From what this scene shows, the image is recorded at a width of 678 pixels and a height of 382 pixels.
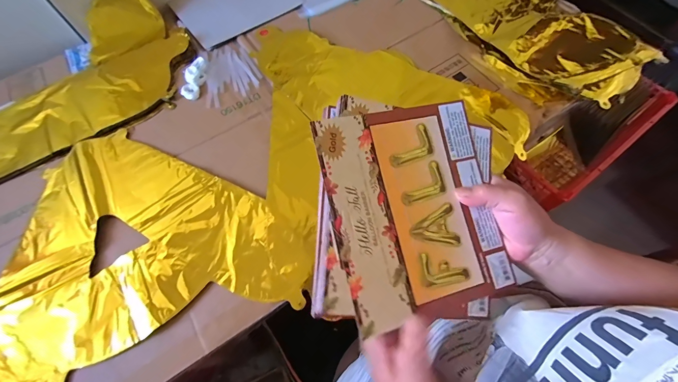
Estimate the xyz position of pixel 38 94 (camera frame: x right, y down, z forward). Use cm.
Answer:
(-47.3, -15.1, 48.2)

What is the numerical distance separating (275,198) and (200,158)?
12.6 cm

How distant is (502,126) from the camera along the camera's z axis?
1.447ft

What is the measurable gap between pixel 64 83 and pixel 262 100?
32.9 centimetres

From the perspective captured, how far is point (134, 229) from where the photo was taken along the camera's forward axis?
14.71 inches

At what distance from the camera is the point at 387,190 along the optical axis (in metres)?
0.283

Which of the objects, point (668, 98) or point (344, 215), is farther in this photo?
point (668, 98)

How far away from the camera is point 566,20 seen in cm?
51.2

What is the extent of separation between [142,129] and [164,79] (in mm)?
96

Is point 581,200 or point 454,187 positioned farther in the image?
point 581,200

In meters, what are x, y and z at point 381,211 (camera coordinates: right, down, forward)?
(0.039, 0.018, 0.278)

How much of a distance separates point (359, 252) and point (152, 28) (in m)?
0.558

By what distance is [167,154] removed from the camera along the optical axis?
0.426 meters

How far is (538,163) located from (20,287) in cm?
100.6

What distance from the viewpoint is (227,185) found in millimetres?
396

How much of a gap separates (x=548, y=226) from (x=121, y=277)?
45.8cm

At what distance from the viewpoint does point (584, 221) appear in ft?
4.414

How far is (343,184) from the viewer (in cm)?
27.3

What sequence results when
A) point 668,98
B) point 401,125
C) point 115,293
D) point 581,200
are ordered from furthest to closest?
point 581,200 > point 668,98 > point 115,293 > point 401,125

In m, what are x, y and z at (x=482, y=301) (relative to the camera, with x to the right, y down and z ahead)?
(0.136, 0.105, 0.290)

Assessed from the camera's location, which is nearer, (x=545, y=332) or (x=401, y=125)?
(x=545, y=332)

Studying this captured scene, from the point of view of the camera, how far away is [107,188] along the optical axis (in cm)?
40.0

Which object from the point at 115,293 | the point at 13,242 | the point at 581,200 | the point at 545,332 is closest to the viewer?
the point at 545,332
